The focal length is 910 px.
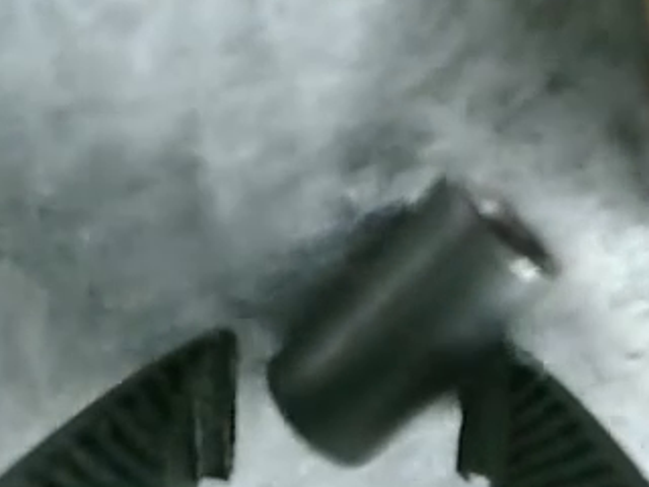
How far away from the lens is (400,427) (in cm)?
11.5

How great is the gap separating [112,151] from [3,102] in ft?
0.04

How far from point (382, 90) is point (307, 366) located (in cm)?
3.5

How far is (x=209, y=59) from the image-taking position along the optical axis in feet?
0.33

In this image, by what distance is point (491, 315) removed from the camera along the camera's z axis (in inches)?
4.15

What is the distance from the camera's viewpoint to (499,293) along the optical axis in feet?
0.34

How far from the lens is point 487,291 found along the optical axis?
0.10 metres

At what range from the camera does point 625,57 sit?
10.1 centimetres

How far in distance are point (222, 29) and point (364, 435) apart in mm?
51

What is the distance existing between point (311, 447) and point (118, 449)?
0.03m

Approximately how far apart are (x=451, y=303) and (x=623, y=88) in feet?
0.10

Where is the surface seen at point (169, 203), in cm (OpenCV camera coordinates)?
(-1.9, -0.5, 10.9)

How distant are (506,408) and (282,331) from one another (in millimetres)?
29

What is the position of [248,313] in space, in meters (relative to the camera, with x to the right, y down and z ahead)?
(-0.010, 0.009, 0.115)

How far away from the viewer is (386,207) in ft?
0.36

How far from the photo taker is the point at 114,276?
11.3 centimetres

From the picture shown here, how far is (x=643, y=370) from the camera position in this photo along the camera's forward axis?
11.8 cm

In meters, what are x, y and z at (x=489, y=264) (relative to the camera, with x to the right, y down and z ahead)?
(0.018, 0.002, 0.102)
